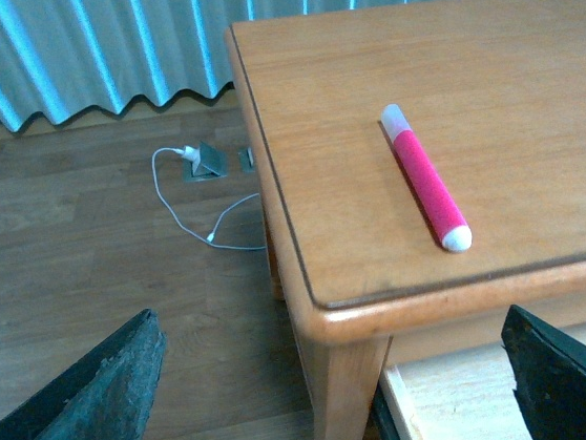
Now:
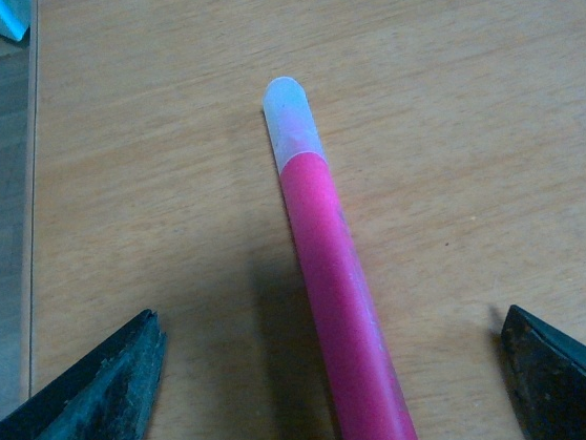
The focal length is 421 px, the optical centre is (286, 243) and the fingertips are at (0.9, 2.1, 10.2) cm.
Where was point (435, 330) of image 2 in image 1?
[466, 198]
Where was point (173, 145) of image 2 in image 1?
[334, 131]
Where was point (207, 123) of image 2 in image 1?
[350, 124]
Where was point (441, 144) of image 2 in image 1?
[467, 139]
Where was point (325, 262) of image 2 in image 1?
[418, 163]
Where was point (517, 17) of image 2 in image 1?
[505, 95]
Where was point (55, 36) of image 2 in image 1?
[260, 84]
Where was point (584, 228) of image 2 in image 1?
[534, 171]
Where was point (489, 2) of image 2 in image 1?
[492, 88]
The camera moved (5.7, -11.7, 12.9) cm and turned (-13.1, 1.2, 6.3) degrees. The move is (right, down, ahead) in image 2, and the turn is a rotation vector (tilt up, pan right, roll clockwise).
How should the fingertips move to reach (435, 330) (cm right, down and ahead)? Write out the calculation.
Match in image 1: (466, 198)
Lens distortion: small
Without the rotation = (466, 198) rotated by (13.1, -1.2, -6.3) degrees = (454, 77)
Disparity in y = 77 − 330 = -253 px
Pixels from centre = 77 − 243 = -166 px
Depth = (focal length × move down − pixels from centre × move ahead) ÷ disparity = (421 × (-11.7) − (-166) × 12.9) ÷ (-253) = (-4925.7 − (-2141.4)) ÷ (-253) = -2784.3 ÷ (-253) = 11.0 cm
Right of the camera = (x − centre x) × depth ÷ focal length = (435 − 286) × 11.0 ÷ 421 = 3.9 cm
Down from the camera = (y − centre y) × depth ÷ focal length = (330 − 243) × 11.0 ÷ 421 = 2.3 cm
Offset = (right, down, depth) − fingertips = (3.9, 2.3, 11.0) − (0.9, 2.1, 10.2) = (3.0, 0.2, 0.8) cm
Is that point where the fingertips would close? maybe
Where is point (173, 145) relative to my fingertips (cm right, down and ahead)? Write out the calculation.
Match in image 1: (334, 131)
Lens distortion: small
Without the rotation = (334, 131) rotated by (13.1, -1.2, -6.3) degrees = (310, 15)
Disparity in x = 310 − 173 = 137 px
Pixels from centre = 310 − 286 = 24 px
Depth = (focal length × move right − pixels from centre × move ahead) ÷ disparity = (421 × 5.7 − 24 × 12.9) ÷ 137 = (2399.7 − 309.6) ÷ 137 = 2090.1 ÷ 137 = 15.3 cm
Right of the camera = (x − centre x) × depth ÷ focal length = (173 − 286) × 15.3 ÷ 421 = -4.1 cm
Down from the camera = (y − centre y) × depth ÷ focal length = (145 − 243) × 15.3 ÷ 421 = -3.6 cm
Offset = (right, down, depth) − fingertips = (-4.1, -3.6, 15.3) − (0.9, 2.1, 10.2) = (-5.0, -5.7, 5.1) cm
Is that point where the fingertips would close? no
